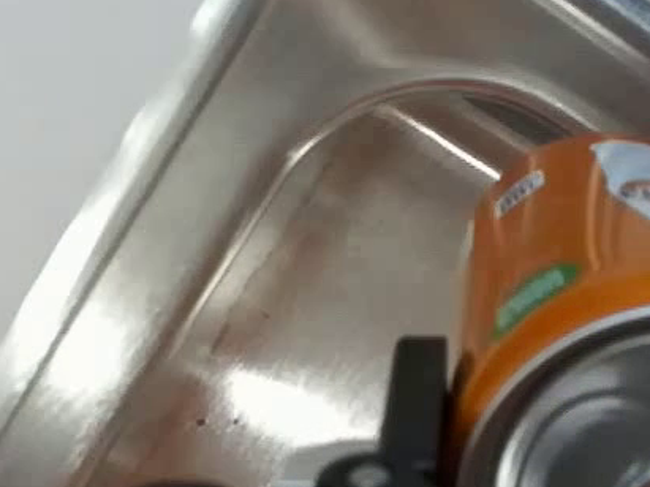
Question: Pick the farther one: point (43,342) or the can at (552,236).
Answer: Point (43,342).

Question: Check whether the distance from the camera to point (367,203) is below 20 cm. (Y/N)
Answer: N.

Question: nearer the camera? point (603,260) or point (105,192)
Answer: Point (603,260).

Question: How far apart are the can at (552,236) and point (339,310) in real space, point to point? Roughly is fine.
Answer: 13 cm.

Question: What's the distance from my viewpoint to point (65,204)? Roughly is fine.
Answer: 28 cm.

